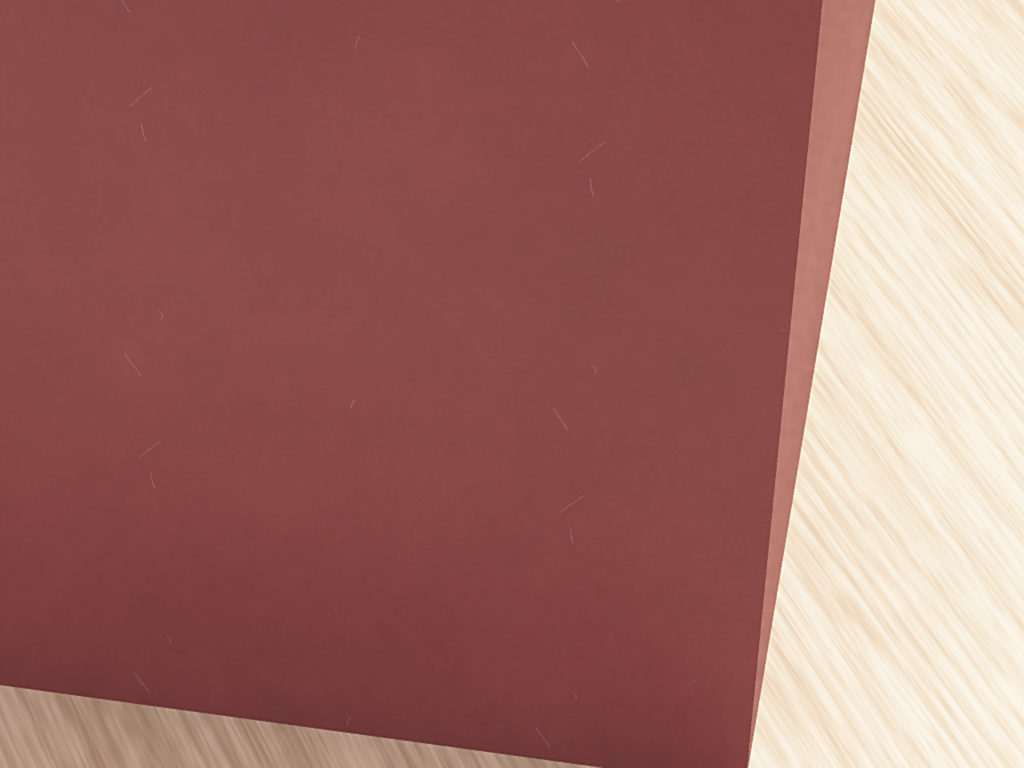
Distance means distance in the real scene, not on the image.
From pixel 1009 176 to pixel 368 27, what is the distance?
0.838 feet

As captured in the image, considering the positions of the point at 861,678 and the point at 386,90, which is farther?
the point at 861,678

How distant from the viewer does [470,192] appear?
24.13 inches

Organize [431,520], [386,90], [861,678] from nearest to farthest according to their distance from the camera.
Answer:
[386,90], [431,520], [861,678]

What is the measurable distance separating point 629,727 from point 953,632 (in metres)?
0.070

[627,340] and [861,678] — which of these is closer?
[627,340]

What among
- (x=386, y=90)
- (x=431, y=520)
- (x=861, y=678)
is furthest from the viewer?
(x=861, y=678)

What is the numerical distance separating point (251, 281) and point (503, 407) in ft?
0.146

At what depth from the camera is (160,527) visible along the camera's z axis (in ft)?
2.181

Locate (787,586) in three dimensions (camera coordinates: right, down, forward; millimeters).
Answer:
(49, 36, 720)

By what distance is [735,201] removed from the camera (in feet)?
1.988

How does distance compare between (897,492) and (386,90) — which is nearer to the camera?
(386,90)

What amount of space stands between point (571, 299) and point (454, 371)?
25 mm

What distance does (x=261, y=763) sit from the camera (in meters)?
0.680

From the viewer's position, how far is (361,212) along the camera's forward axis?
619 mm

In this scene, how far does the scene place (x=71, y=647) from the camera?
68.5 centimetres

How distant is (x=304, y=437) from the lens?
0.648 m

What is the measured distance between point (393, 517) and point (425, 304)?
44mm

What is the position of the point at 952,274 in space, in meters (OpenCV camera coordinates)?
(0.087, -0.022, 0.795)

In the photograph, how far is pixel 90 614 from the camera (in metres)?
0.679

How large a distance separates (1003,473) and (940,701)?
0.211ft

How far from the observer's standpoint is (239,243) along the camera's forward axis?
0.626 m

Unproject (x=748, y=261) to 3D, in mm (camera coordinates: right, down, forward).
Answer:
(36, -19, 613)
